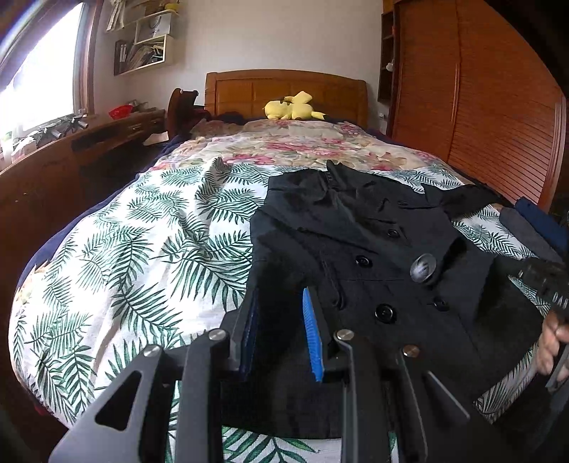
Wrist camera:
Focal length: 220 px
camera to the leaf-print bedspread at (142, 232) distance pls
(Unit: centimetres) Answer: 32.5 centimetres
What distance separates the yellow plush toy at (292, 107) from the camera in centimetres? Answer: 149.0 centimetres
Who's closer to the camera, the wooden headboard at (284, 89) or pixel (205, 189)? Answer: pixel (205, 189)
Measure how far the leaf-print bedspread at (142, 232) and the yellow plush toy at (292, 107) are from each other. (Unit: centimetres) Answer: 156.6 centimetres
